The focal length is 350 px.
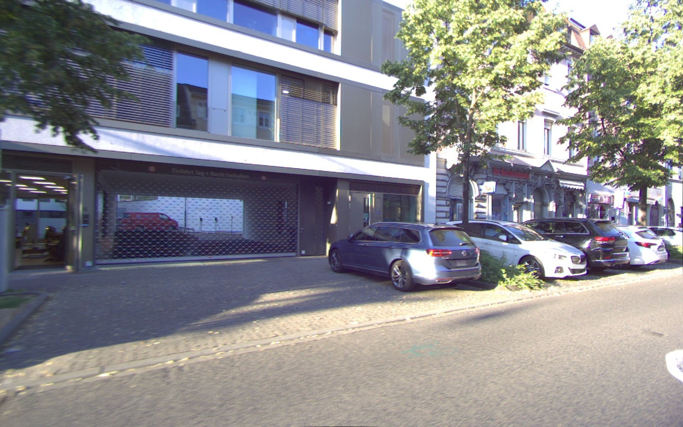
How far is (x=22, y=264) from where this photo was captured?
32.1ft

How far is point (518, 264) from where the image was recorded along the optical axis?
871 centimetres

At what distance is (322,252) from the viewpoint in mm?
14234

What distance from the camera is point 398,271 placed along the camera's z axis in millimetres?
7824

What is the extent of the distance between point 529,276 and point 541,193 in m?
15.2

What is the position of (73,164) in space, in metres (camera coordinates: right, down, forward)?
(-7.52, -1.37, 9.73)

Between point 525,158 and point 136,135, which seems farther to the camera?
point 525,158

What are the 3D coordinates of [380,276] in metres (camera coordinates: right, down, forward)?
(0.96, 1.52, 9.21)

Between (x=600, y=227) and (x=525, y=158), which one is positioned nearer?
(x=600, y=227)

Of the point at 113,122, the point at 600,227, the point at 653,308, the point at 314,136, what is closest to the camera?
the point at 653,308

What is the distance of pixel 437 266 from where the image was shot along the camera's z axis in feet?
23.4

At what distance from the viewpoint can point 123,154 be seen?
9.80m

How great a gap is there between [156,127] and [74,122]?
4.92 meters

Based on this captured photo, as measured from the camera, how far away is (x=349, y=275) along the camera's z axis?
30.1ft

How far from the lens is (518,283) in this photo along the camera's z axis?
8.11m

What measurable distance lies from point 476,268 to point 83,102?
7920mm

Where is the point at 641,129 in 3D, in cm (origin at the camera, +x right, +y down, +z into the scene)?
(1203, -335, 1416)

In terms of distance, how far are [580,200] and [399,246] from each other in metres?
20.9

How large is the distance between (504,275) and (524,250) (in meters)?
2.11

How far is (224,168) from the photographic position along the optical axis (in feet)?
39.7

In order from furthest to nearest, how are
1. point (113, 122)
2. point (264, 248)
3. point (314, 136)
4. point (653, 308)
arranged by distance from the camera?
point (264, 248) → point (314, 136) → point (113, 122) → point (653, 308)

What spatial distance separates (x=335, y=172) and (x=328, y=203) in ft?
4.36

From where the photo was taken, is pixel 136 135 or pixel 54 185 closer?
pixel 136 135
